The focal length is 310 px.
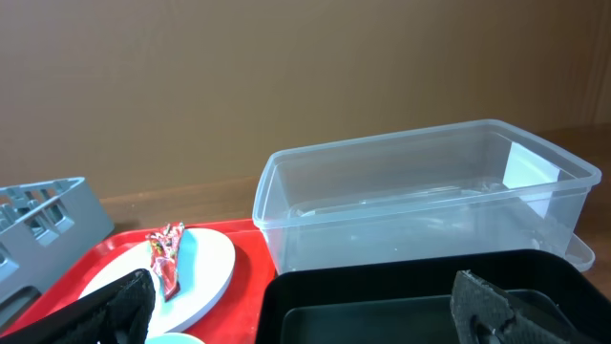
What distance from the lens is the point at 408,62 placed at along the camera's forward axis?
21.29 inches

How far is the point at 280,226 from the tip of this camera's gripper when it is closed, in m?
0.19

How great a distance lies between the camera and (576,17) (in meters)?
0.50

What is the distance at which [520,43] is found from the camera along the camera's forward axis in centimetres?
52.0

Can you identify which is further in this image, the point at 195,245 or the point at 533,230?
the point at 195,245

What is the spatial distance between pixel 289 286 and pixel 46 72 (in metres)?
0.61

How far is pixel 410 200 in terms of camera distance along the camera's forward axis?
45.1 centimetres

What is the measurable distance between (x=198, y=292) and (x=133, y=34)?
17.86 inches

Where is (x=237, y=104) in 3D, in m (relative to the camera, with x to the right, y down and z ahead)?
(-0.123, -0.125, 0.583)

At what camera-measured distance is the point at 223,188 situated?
608 millimetres

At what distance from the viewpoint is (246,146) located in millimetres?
619

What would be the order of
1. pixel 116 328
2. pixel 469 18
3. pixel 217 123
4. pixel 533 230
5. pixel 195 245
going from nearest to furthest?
1. pixel 116 328
2. pixel 533 230
3. pixel 195 245
4. pixel 469 18
5. pixel 217 123

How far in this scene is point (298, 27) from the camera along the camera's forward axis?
522mm

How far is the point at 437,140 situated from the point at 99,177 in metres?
0.67

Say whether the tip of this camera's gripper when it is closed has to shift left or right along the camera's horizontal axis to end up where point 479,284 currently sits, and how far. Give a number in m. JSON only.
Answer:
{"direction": "right", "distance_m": 0.047}

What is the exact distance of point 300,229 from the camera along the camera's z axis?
282mm

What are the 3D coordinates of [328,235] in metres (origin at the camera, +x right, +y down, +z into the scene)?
(0.024, 0.059, 0.285)

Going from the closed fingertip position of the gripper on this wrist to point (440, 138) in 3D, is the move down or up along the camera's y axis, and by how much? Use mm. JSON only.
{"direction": "up", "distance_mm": 80}

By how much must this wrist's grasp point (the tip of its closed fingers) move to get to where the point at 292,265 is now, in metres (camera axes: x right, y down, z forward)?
(-0.010, 0.059, 0.216)

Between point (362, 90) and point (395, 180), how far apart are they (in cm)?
19.6

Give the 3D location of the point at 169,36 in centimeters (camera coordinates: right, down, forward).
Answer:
(-23.1, -23.4, 53.5)

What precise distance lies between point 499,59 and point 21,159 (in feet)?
3.14

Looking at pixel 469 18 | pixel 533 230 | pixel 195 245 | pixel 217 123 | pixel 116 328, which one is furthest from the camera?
pixel 217 123

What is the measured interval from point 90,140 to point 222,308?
49.9 centimetres

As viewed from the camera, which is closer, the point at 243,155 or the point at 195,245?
the point at 195,245

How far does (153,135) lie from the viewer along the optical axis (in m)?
0.61

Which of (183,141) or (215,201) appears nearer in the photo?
(215,201)
